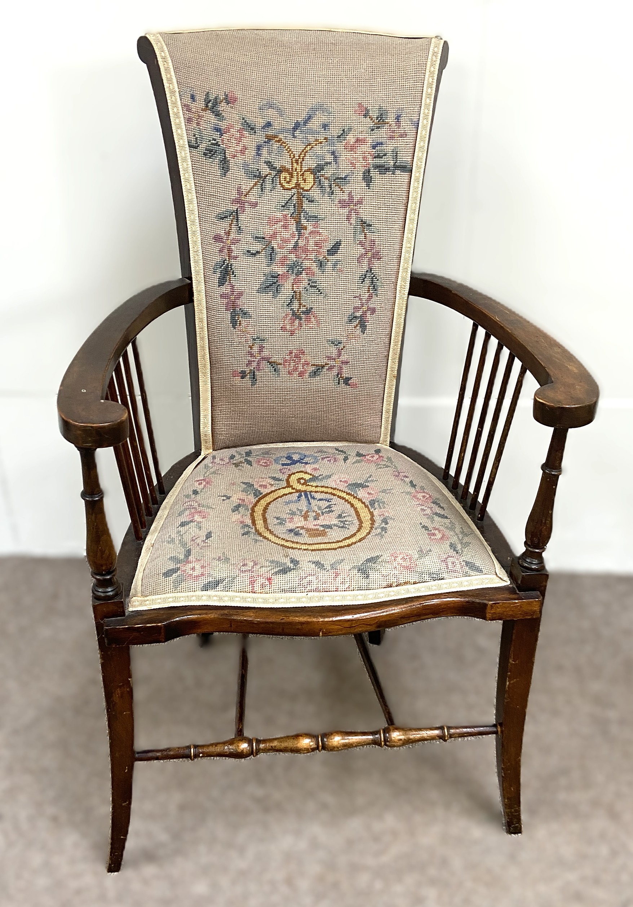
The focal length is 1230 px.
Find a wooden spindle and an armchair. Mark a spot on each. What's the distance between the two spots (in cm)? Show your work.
Wooden spindle: at (315, 743), depth ≈ 158.6 cm
Armchair: at (306, 392), depth ≈ 178.0 cm
Gap in the image plane ≈ 46.1 cm
Depth gap = 178.0 - 158.6 = 19.4 cm
Total distance = √(gap in the image plane² + depth gap²) = √(46.1² + 19.4²) = 50.0 cm
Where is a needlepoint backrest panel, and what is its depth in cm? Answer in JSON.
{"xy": [300, 221], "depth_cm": 171.9}
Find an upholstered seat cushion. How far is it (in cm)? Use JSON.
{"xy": [308, 532], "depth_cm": 157.9}
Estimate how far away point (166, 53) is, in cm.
166.8
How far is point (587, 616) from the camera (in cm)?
213.9
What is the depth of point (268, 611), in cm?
149.0
